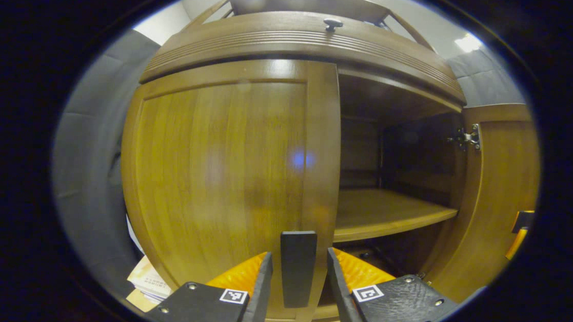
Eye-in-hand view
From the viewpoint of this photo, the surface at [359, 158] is 53.4 cm away.
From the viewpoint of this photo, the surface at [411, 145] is 36.3 cm away.
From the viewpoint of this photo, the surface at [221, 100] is 15.8 cm away.
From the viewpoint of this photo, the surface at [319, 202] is 15.8 cm away.
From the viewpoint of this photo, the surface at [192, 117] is 15.8 cm away.
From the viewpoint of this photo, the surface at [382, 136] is 52.4 cm away.
